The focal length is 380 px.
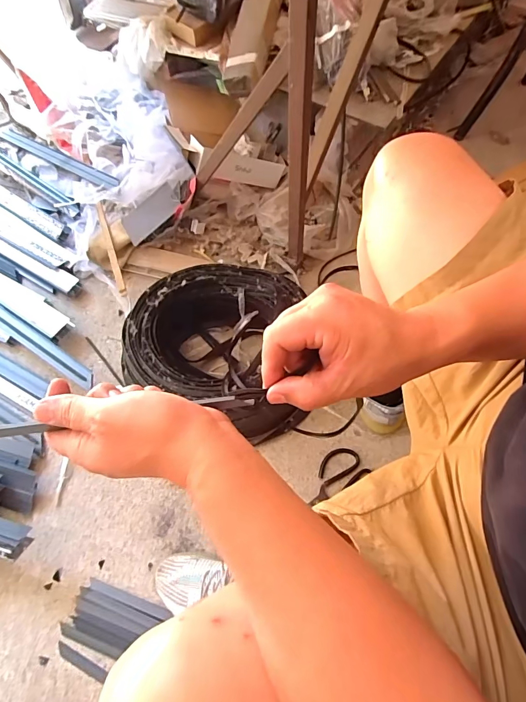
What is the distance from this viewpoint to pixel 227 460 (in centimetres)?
26.9

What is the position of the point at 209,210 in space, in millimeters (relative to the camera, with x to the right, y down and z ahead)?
(-146, -386, 1054)

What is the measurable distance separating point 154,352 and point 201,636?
595mm

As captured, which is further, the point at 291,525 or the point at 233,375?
the point at 233,375

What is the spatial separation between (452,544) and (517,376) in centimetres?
18.9

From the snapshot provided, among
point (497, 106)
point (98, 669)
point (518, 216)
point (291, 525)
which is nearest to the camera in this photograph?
point (291, 525)

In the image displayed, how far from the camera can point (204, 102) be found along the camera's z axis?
119.6 centimetres

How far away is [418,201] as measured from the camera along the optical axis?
45.7 cm

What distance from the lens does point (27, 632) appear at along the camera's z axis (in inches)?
27.85

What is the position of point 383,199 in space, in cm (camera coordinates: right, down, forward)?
(15.1, -18.8, 47.8)

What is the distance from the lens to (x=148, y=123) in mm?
1129

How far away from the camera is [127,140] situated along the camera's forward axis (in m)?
1.128

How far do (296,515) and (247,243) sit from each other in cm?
88.4

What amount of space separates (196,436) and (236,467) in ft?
0.116

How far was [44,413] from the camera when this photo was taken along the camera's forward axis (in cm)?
29.2

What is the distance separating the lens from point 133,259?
1.041m

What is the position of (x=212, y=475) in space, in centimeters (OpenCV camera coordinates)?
(-3.4, 8.5, 26.2)

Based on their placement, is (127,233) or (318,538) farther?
(127,233)

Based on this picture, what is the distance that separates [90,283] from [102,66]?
0.872 meters

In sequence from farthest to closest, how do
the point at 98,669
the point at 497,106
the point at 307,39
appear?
the point at 497,106
the point at 98,669
the point at 307,39

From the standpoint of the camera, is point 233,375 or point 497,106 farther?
point 497,106

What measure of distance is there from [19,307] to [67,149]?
1.811 feet

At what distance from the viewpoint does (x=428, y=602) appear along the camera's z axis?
0.302 metres
